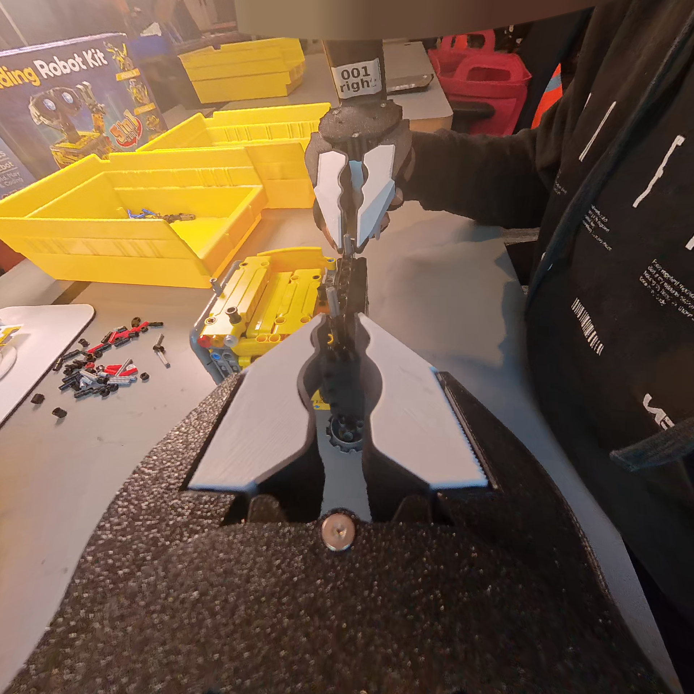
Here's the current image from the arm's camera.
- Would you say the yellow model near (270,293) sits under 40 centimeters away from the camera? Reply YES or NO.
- YES
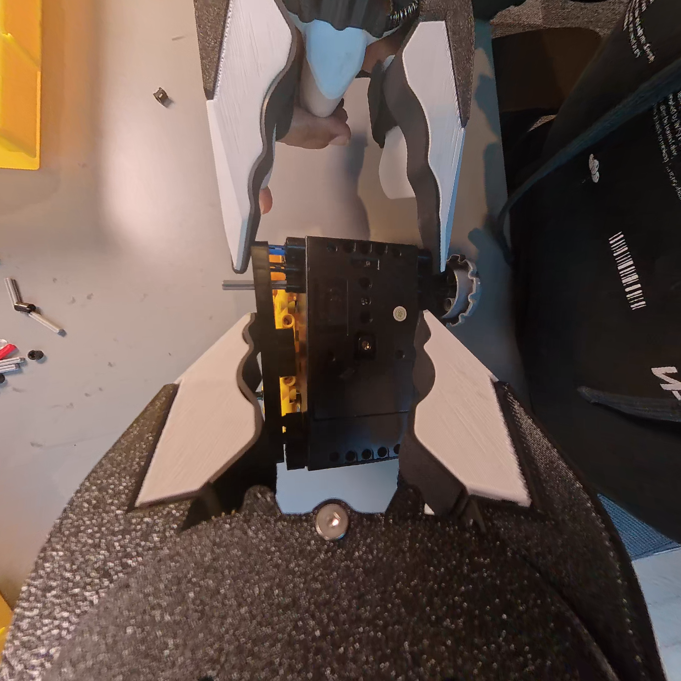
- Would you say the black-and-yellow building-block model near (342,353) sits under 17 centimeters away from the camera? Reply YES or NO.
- YES
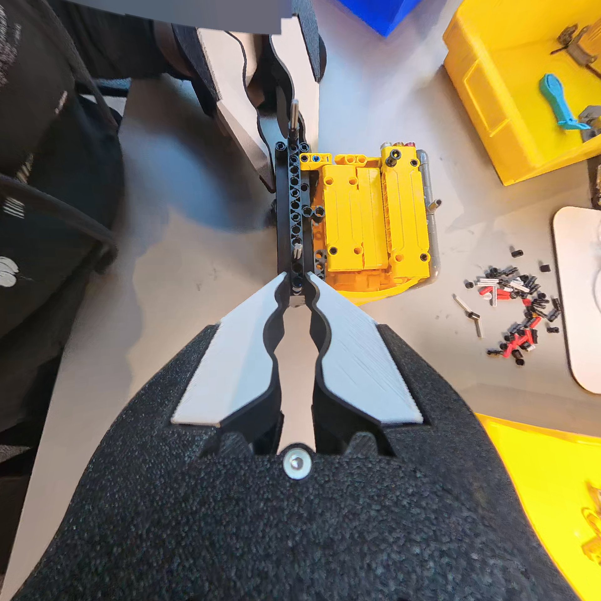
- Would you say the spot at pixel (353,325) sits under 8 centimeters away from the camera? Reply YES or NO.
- NO
